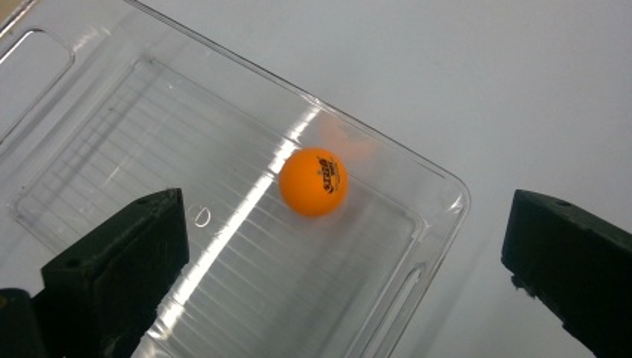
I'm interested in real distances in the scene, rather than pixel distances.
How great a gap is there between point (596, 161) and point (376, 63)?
0.159 metres

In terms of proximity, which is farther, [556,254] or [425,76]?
[425,76]

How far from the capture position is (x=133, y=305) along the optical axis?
64 millimetres

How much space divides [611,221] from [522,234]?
6.75 inches

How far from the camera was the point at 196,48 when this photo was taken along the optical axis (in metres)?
0.261

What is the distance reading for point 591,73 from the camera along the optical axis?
222 millimetres

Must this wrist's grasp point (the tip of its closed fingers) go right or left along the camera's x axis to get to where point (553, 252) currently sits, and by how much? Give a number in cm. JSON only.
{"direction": "right", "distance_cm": 4.5}

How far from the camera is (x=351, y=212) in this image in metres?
0.212

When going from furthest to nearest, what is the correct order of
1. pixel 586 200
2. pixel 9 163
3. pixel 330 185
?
pixel 9 163
pixel 586 200
pixel 330 185

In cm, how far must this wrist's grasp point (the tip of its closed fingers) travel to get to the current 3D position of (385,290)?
10.9

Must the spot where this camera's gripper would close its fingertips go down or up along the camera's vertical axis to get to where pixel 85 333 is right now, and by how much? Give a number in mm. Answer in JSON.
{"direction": "down", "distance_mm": 19}

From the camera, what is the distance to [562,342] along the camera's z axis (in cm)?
18.1

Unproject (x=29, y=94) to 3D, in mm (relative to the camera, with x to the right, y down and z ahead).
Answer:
(-239, -70, 267)

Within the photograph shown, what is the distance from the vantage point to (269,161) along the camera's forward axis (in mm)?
226

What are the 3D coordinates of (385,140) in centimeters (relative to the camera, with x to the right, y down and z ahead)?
(4.8, -2.6, 22.4)

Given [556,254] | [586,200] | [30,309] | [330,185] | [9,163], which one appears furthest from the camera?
[9,163]

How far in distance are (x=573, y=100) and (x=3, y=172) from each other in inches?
16.52

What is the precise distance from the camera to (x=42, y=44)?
28.0cm

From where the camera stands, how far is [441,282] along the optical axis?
197mm

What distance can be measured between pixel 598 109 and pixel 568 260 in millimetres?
206

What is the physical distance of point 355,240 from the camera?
20.7 centimetres

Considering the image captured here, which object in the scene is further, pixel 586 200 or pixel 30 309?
pixel 586 200

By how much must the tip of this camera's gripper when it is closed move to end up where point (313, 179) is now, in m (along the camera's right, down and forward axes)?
(-0.011, -0.007, 0.060)

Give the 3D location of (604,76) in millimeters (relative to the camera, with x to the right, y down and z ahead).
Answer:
(197, -70, 220)

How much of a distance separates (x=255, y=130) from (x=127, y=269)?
179 millimetres

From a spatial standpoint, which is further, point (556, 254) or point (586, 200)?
point (586, 200)

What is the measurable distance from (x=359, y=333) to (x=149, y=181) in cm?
17.6
